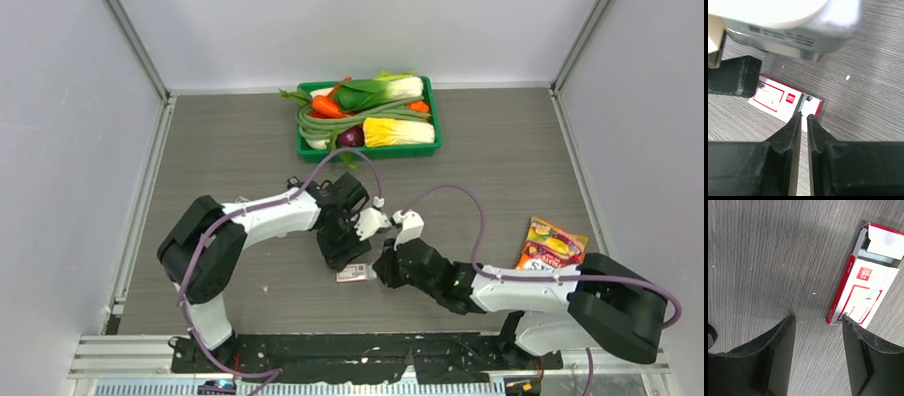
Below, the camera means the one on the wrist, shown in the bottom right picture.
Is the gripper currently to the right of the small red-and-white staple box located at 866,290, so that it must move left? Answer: nope
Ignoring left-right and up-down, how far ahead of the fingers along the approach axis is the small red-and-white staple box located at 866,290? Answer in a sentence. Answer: Ignoring sideways offset, the small red-and-white staple box located at 866,290 is ahead of the fingertips along the gripper's axis by 7 millimetres.
